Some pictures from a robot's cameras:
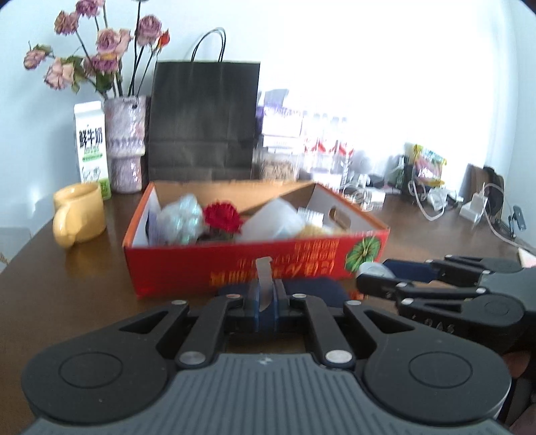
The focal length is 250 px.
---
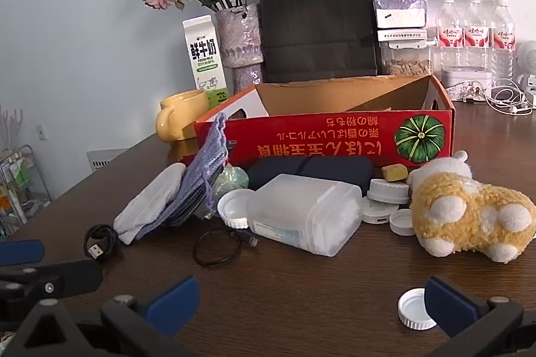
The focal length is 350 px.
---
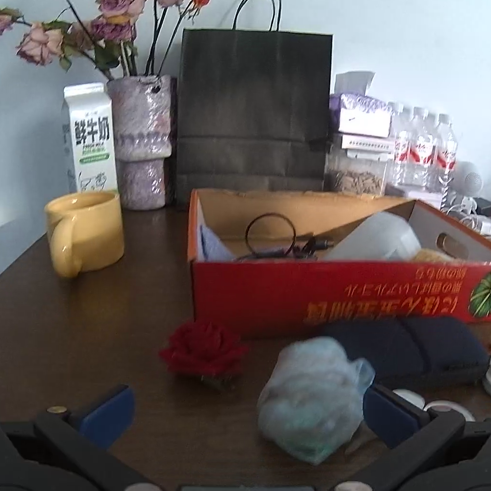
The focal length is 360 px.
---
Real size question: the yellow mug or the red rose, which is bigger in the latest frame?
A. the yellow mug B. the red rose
A

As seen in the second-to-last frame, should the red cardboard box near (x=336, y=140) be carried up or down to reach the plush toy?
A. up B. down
B

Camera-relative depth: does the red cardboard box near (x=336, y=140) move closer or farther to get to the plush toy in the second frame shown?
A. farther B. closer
B

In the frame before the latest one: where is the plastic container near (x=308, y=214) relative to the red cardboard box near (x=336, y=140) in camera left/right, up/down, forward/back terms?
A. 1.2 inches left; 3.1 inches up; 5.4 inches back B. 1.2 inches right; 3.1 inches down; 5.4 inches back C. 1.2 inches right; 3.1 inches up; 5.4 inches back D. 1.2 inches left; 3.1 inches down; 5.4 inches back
D

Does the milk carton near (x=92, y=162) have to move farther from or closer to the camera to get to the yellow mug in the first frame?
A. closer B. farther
A

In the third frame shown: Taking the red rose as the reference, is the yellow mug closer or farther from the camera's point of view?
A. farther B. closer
A

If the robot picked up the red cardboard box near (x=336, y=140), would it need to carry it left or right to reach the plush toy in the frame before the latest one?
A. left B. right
B

